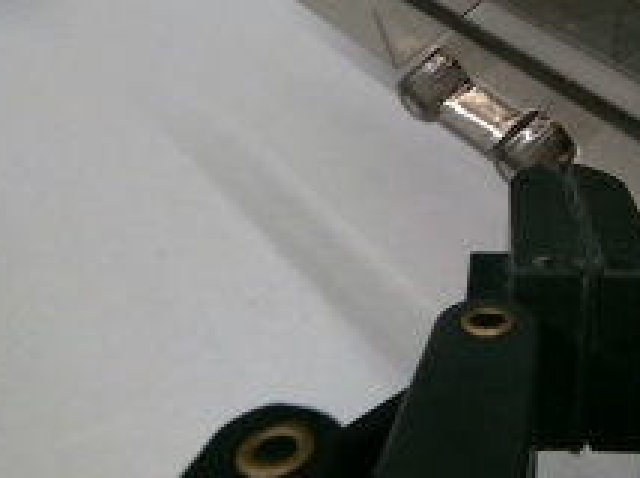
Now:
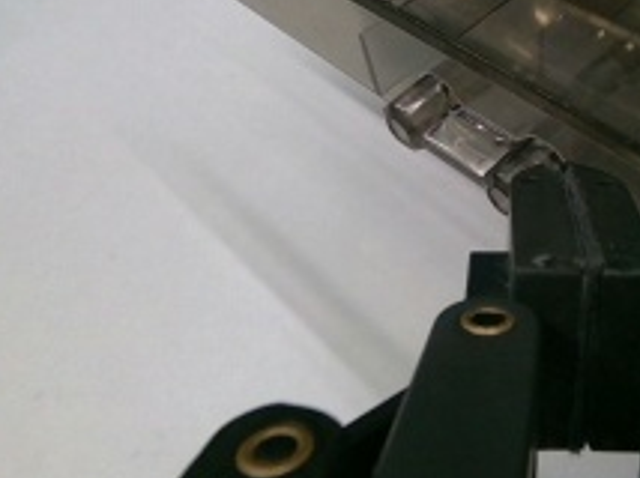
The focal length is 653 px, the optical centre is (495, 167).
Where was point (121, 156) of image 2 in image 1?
[216, 60]
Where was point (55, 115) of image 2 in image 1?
[152, 25]
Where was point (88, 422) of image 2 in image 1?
[206, 278]
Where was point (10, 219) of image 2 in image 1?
[119, 112]
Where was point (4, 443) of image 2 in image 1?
[133, 293]
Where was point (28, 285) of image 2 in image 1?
[141, 166]
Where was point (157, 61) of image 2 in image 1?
out of view
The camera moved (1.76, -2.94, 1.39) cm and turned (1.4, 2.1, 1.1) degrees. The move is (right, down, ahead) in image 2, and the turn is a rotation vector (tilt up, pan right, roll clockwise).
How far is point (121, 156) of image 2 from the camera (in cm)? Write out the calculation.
Same point in image 1: (216, 60)
Lens distortion: small
With the camera's turn undone = (216, 60) rotated by (-1.4, -2.1, -1.1) degrees = (186, 80)
Parallax in y = 80 − 156 = -76 px
Pixels from centre = 80 − 167 = -87 px
Depth = (focal length × move down − pixels from centre × move ahead) / parallax = (653 × (-2.94) − (-87) × 1.39) / (-76) = (-1919.82 − (-120.93)) / (-76) = -1798.89 / (-76) = 23.7 cm
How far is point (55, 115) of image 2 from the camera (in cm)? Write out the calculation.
Same point in image 1: (152, 25)
Lens distortion: small
With the camera's turn undone = (152, 25) rotated by (-1.4, -2.1, -1.1) degrees = (120, 46)
Parallax in y = 46 − 115 = -69 px
Pixels from centre = 46 − 167 = -121 px
Depth = (focal length × move down − pixels from centre × move ahead) / parallax = (653 × (-2.94) − (-121) × 1.39) / (-69) = (-1919.82 − (-168.19)) / (-69) = -1751.63 / (-69) = 25.4 cm
